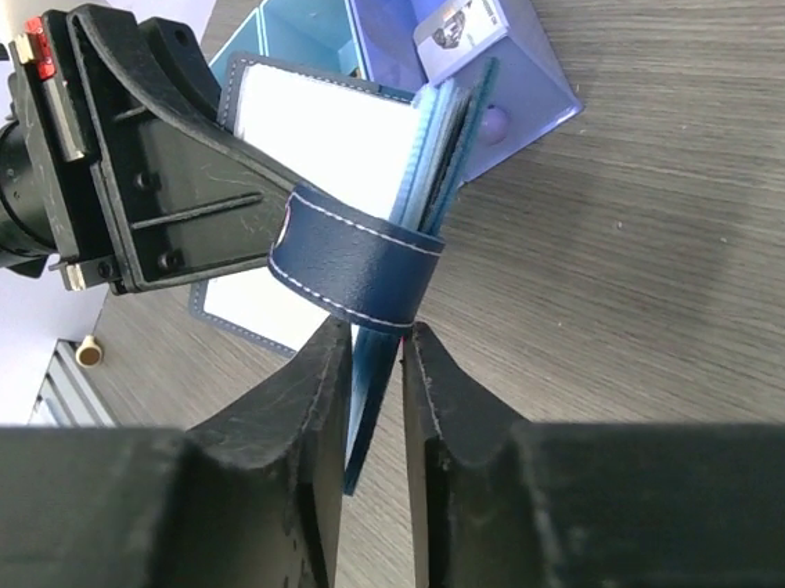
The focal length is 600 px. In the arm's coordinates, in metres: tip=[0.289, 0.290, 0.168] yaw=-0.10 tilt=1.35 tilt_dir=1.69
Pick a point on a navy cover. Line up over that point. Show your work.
Navy cover: pixel (368, 396)
Where the gripper would land: (625, 405)
Gap right in the image ≈ 0.006 m, after correcting for the viewing angle (in raw pixels, the point is left of the landing spot)
Gap up in the image ≈ -0.018 m
Image right, in the arm's axes = (cos(yaw), sin(yaw)) = (cos(-0.10), sin(-0.10)) = (0.995, -0.100)
Image up, in the arm's axes = (-sin(yaw), cos(yaw)) = (0.100, 0.995)
Move = gap right * image right + gap up * image up = 0.006 * (0.995, -0.100) + (-0.018) * (0.100, 0.995) = (0.004, -0.019) m
Goal = tip + move = (0.289, 0.290) + (0.004, -0.019) = (0.293, 0.271) m
Distance to move = sqrt(0.004^2 + (-0.019)^2) = 0.019 m
Lined up before moving (within 0.02 m)? 0.019 < 0.02, so yes
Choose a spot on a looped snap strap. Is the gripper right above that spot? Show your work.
Looped snap strap: pixel (359, 263)
Where the gripper would land: (625, 405)
Gap right in the image ≈ 0.016 m, after correcting for the viewing angle (in raw pixels, the point is left of the landing spot)
Gap up in the image ≈ 0.007 m
Image right, in the arm's axes = (cos(yaw), sin(yaw)) = (cos(-0.10), sin(-0.10)) = (0.995, -0.100)
Image up, in the arm's axes = (-sin(yaw), cos(yaw)) = (0.100, 0.995)
Move = gap right * image right + gap up * image up = 0.016 * (0.995, -0.100) + 0.007 * (0.100, 0.995) = (0.017, 0.005) m
Goal = tip + move = (0.289, 0.290) + (0.017, 0.005) = (0.306, 0.295) m
Distance to move = sqrt(0.017^2 + 0.005^2) = 0.018 m
Lined up (within 0.02 m)? 0.018 < 0.02, so yes
